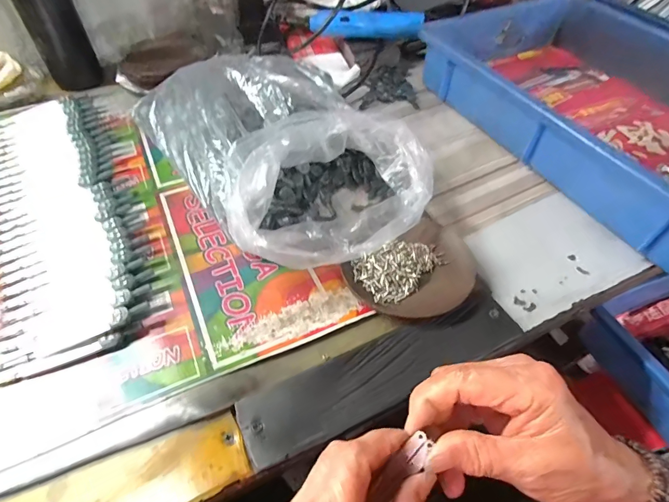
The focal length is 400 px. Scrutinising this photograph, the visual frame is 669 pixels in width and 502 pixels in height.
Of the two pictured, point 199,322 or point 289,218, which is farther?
point 289,218

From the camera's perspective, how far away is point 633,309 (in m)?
0.543

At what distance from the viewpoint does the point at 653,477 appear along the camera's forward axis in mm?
220

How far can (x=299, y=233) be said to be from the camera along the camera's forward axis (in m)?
0.339

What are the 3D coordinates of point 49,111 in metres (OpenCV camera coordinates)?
(-0.351, -0.171, 0.478)

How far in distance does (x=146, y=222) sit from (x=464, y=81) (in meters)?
0.407

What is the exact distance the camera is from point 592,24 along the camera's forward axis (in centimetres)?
61.4

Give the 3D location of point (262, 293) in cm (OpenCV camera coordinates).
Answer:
(-6.4, 3.8, 34.7)

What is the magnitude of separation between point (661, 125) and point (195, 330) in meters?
0.629

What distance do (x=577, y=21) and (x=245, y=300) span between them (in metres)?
0.662

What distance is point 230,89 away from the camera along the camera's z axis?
0.409 metres

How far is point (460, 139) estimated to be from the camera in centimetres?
50.6

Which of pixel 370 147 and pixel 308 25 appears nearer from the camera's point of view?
pixel 370 147

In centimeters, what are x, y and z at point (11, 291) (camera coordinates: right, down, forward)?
(-27.9, 3.5, 33.3)

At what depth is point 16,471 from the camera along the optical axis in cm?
25.2

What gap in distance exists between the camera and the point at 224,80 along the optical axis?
0.412m

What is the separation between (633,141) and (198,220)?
53.5cm

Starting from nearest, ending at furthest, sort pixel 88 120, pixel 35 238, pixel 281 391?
pixel 281 391 → pixel 35 238 → pixel 88 120

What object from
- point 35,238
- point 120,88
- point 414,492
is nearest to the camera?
point 414,492

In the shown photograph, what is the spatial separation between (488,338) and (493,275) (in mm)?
71

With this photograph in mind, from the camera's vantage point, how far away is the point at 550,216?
414 mm

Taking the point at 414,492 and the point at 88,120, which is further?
the point at 88,120

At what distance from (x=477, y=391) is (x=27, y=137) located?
54.1cm
